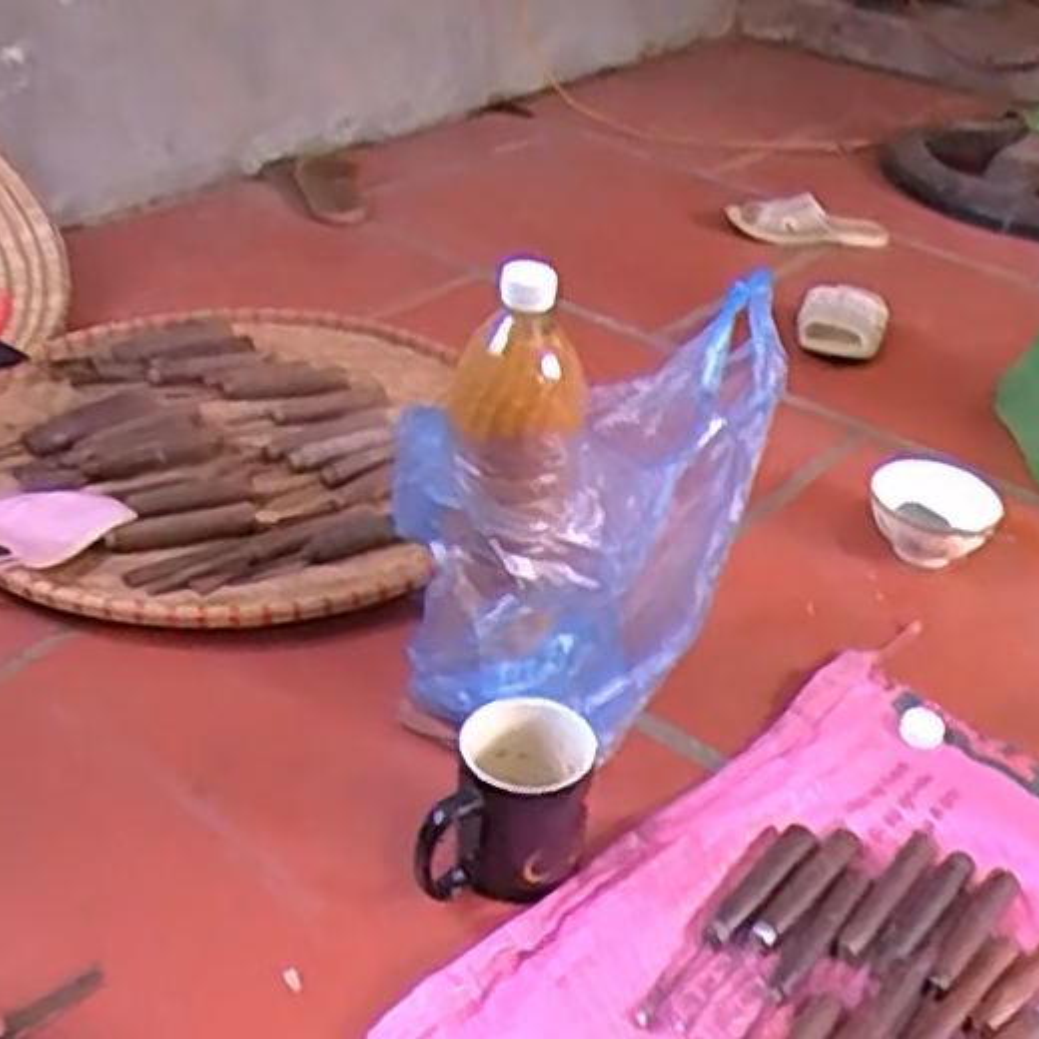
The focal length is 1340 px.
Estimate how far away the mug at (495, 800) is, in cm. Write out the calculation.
Edges: (511, 697), (510, 903)
True size ≈ 12.3 cm
Size in pixels = √((511 - 510)² + (903 - 697)²) = 206 px
Distance from the camera = focal length · true size / size in pixels = 1340 · 12.3 / 206 = 80.0 cm
